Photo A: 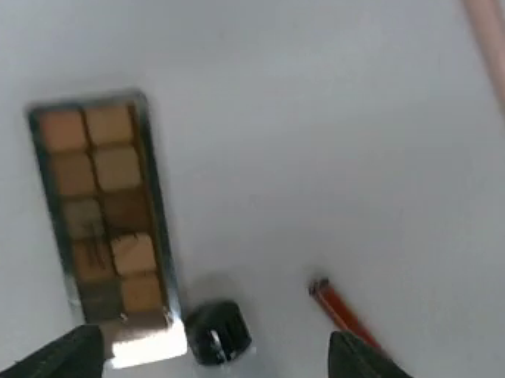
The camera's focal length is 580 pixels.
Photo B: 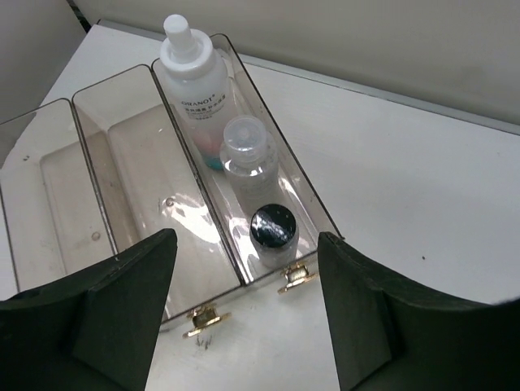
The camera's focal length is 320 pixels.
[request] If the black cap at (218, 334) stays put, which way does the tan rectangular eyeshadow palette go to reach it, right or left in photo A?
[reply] Right.
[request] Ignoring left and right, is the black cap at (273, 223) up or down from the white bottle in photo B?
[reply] Down.
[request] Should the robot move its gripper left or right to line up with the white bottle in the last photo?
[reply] Left.
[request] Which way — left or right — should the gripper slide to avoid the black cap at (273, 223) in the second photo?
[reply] Left.
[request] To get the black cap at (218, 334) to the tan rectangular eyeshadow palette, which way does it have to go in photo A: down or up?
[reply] Up.
